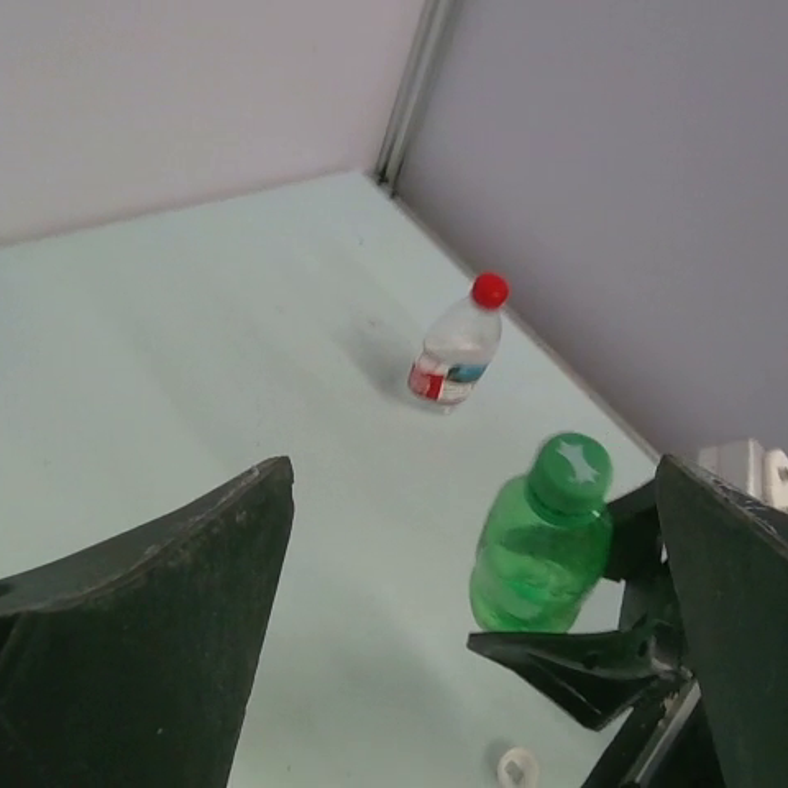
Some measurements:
(1) To blur out the green bottle located at 544,549 for privacy, which half of the image should I blur, left or right? Format: JSON
Solution: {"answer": "right"}
(2) If objects in the photo were listed from top to bottom, which of the red cap located at 488,286 or the green bottle located at 544,549 would come later? Format: JSON
Solution: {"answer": "the green bottle"}
(3) After turning the picture upside down, would the green bottle located at 544,549 end up nearer the bottom edge than the red cap located at 488,286? Format: JSON
Solution: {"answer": "no"}
(4) For the quickest grab of the green bottle located at 544,549, should the gripper parked at the left or right edge of the picture be used? Format: JSON
Solution: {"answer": "right"}
(5) At a constant speed, which of the red cap located at 488,286 or the green cap located at 568,480 would the camera reach later if heading straight for it? Format: JSON
Solution: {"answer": "the red cap"}
(6) Rebuilding this photo as paper cutout layers, should the red cap located at 488,286 be placed in front of the green bottle located at 544,549? Format: JSON
Solution: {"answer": "no"}
